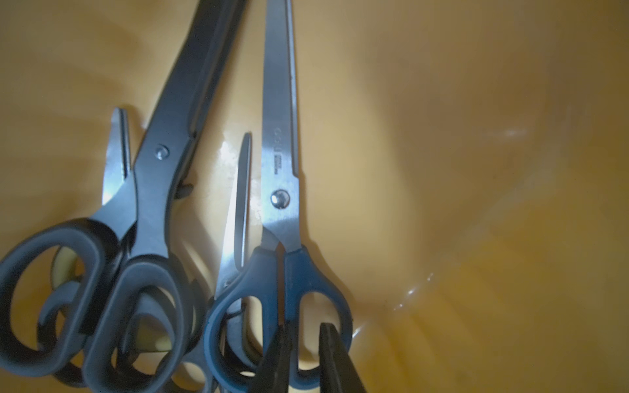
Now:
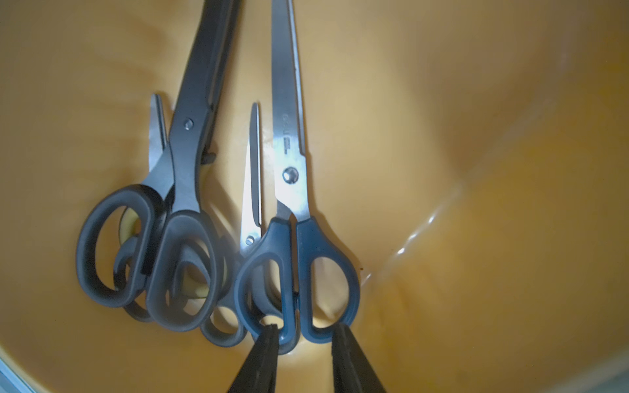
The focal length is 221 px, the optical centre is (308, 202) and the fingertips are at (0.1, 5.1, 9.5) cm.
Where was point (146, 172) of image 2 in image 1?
[98, 204]
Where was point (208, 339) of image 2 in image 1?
out of view
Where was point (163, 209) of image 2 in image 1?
[119, 250]
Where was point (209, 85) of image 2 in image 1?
[194, 108]
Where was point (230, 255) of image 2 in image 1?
[202, 304]
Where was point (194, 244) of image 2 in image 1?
[156, 292]
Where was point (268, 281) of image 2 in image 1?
[247, 332]
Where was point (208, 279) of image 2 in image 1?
[172, 334]
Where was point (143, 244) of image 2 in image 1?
[86, 296]
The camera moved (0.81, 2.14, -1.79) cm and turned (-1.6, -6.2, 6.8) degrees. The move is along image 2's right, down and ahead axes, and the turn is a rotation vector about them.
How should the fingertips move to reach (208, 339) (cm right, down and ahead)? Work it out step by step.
Same point in image 1: out of view, so can't triangulate
Depth ≈ 13.9 cm
Right of the camera ≈ -6.3 cm
Down from the camera ≈ 8.1 cm
Offset = (right, down, depth) − fingertips = (-6.3, 8.1, 13.9) − (0.1, 5.1, 9.5) = (-6.4, 3.0, 4.4) cm
Between the fingers? no
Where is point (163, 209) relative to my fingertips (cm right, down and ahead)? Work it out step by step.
Same point in image 1: (119, 250)
Lens distortion: small
Corrected for the turn = (119, 250) rotated by (1.6, 6.2, -6.8) degrees = (164, 259)
Parallax in y = 259 − 209 = 50 px
Pixels from centre = 259 − 202 = 57 px
Depth = (focal length × move down − pixels from centre × move ahead) / parallax = (221 × 2.14 − 57 × (-1.79)) / 50 = (472.94 − (-102.03)) / 50 = 574.97 / 50 = 11.5 cm
Right of the camera = (x − centre x) × depth / focal length = (163 − 308) × 11.5 / 221 = -7.5 cm
Down from the camera = (y − centre y) × depth / focal length = (209 − 202) × 11.5 / 221 = 0.4 cm
Offset = (right, down, depth) − fingertips = (-7.5, 0.4, 11.5) − (0.1, 5.1, 9.5) = (-7.6, -4.7, 2.0) cm
Between the fingers? no
